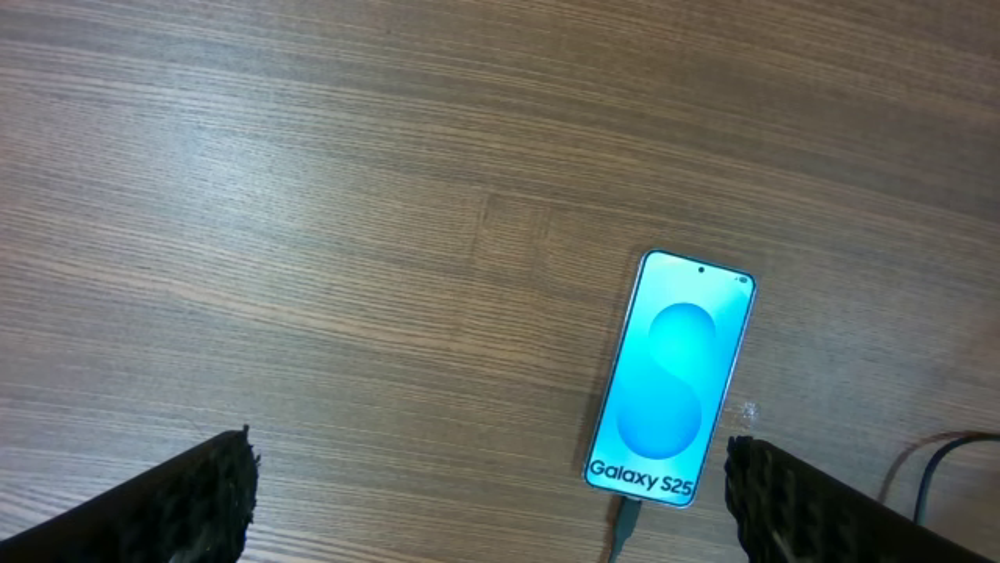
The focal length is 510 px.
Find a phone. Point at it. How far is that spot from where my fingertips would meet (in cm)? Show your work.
Where the fingertips would meet: pixel (495, 462), depth ≈ 9.5 cm
Phone: pixel (692, 296), depth ≈ 29.7 cm
Forward = object depth - fingertip depth = 29.7 - 9.5 = 20.2 cm
Right of the fingertips ≈ 11.4 cm
Down from the fingertips ≈ -2.6 cm
Distance = √(forward² + right² + down²) = √(20.2² + 11.4² + (-2.6)²) = 23.3 cm
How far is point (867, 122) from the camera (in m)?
0.304
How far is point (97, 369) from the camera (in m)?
0.290
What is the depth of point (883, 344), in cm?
31.4
